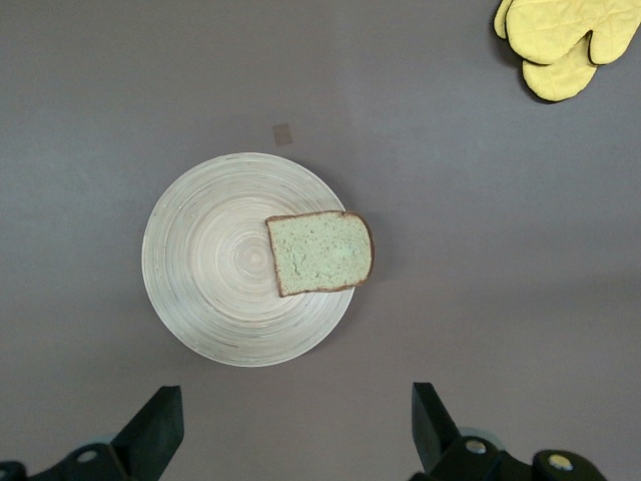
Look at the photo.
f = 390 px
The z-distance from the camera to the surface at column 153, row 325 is twenty-three inches.
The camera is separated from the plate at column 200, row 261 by twenty-two inches.
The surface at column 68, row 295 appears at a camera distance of twenty-three inches.
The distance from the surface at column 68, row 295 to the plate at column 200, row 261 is eight inches.
